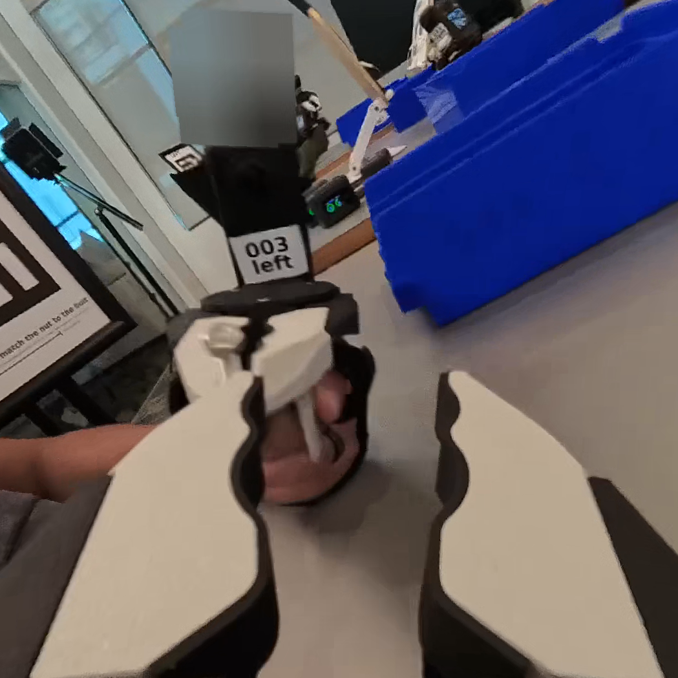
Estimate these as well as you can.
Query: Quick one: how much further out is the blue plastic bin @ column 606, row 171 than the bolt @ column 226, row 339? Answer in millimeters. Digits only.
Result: 148
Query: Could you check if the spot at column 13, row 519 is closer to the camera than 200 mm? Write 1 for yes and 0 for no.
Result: 0
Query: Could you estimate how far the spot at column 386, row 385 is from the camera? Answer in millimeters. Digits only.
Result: 393
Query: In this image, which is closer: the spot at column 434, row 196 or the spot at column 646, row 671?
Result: spot at column 646, row 671
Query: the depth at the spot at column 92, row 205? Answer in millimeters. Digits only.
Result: 4795
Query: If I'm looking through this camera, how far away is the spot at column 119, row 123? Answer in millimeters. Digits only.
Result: 5047
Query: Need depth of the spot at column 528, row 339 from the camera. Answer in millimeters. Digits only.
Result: 340
